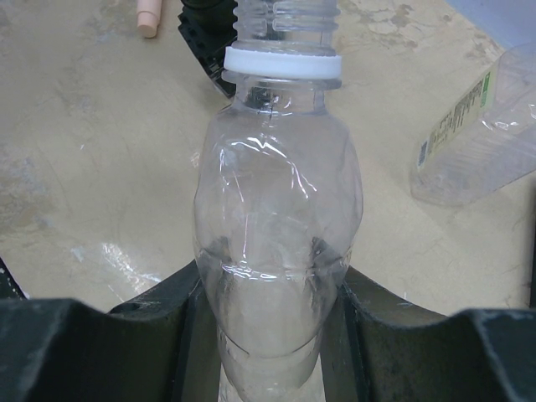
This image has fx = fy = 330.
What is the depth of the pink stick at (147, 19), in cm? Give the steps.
Real size ≈ 3.0 cm
Opposite edges: (137, 19), (160, 19)
Apparent size = 160 − 137 = 23 px
Distance from the camera = focal length × real size / apparent size = 330 × 3.0 / 23 = 43.0 cm
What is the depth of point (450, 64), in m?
0.471
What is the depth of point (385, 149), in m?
0.426
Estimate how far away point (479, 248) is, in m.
0.391
